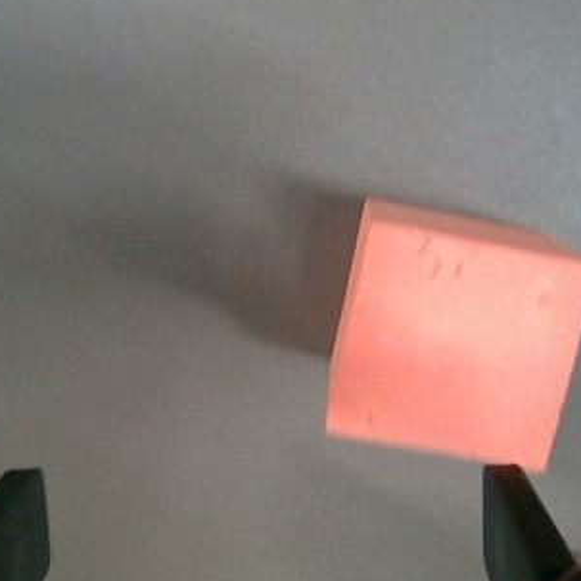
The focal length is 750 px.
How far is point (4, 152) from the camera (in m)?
0.26
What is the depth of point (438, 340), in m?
0.20
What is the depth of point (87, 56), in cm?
25.1
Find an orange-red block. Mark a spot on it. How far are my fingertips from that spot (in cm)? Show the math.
Where the fingertips would meet: at (266, 476), depth ≈ 16.4 cm
Orange-red block: at (466, 309), depth ≈ 19.8 cm
Ahead = object depth - fingertip depth = 19.8 - 16.4 = 3.4 cm
Right of the fingertips ≈ 5.1 cm
Down from the fingertips ≈ -3.2 cm
Distance = sqrt(ahead^2 + right^2 + down^2) = sqrt(3.4^2 + 5.1^2 + (-3.2)^2) = 6.9 cm
